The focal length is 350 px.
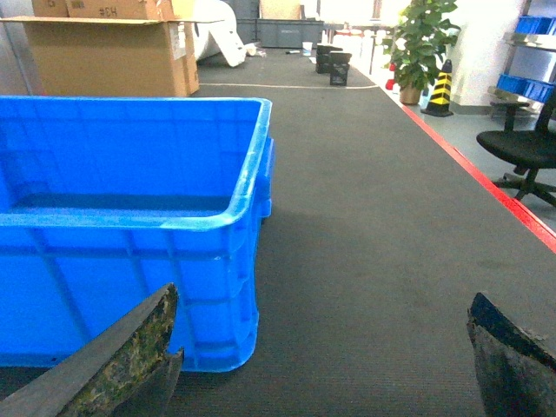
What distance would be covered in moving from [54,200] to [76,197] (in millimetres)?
34

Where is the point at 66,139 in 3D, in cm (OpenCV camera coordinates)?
(-33.2, -11.6, 52.6)

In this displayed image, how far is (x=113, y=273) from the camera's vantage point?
253 mm

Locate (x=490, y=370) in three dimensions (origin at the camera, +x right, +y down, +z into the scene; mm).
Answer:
(52, 39, 88)

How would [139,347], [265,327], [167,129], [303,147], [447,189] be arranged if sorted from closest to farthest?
[139,347] → [265,327] → [167,129] → [447,189] → [303,147]

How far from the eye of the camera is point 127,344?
73 mm

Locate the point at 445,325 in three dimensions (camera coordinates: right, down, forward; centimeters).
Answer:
(17.0, 11.7, 36.6)

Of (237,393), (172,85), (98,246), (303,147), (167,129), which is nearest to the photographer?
(98,246)

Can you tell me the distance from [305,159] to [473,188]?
33.8 cm

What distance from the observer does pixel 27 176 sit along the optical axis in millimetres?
561

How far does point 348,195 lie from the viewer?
2.022 ft

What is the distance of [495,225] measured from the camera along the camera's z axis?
53.8cm

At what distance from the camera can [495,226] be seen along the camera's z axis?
53.8cm

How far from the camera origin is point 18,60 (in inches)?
45.86

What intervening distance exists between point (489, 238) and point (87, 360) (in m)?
0.556

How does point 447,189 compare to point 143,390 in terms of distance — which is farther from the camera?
point 447,189

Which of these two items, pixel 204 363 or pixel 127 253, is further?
pixel 204 363

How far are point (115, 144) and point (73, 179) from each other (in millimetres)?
104

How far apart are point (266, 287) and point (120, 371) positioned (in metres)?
0.344

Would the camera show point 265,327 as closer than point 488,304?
No

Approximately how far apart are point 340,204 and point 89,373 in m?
0.543

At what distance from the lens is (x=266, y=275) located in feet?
1.405

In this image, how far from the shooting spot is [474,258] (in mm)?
466
